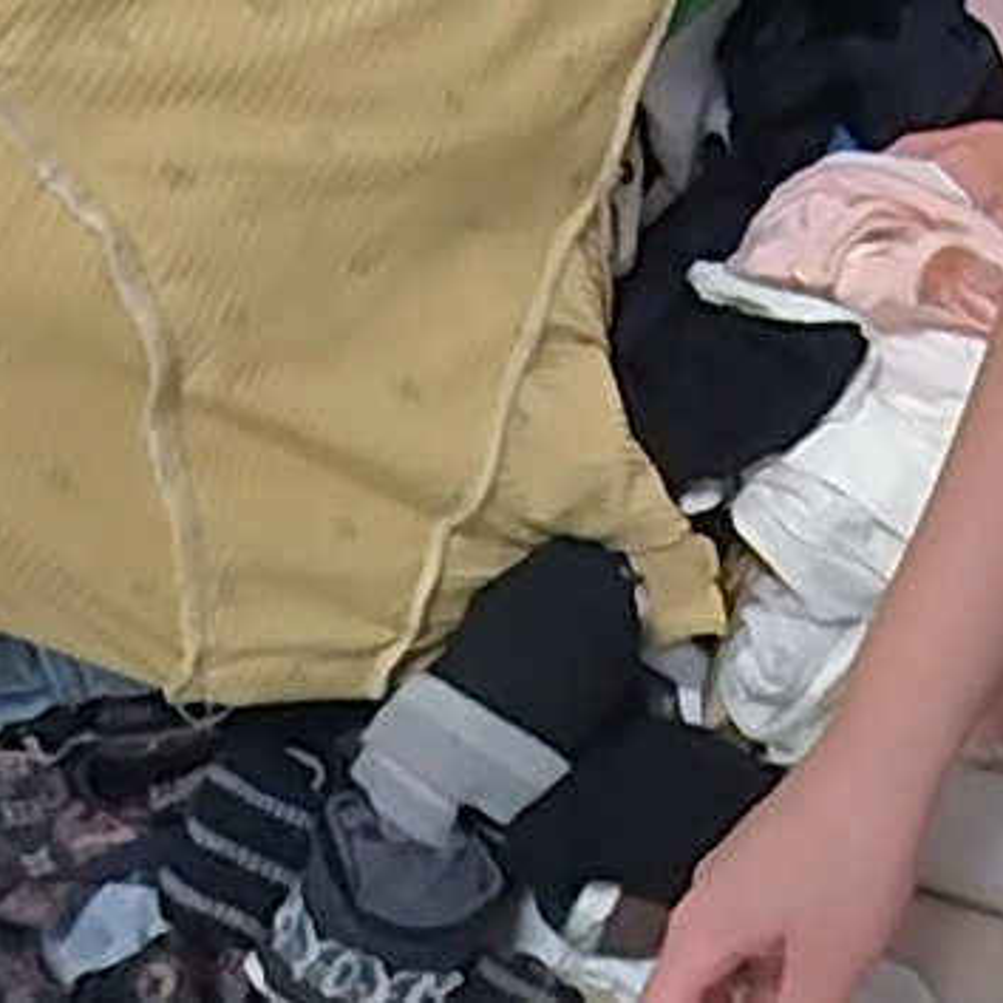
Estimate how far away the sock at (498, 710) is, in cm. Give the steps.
Endpoints: (379, 812), (629, 569)
True size ~ 12.2 cm
Size in the image = sqrt((629 - 379)**2 + (812 - 569)**2) = 349 px
Focal length ~ 1680 px
Depth = focal length * true size / size in the image = 1680 * 12.2 / 349 = 58.7 cm
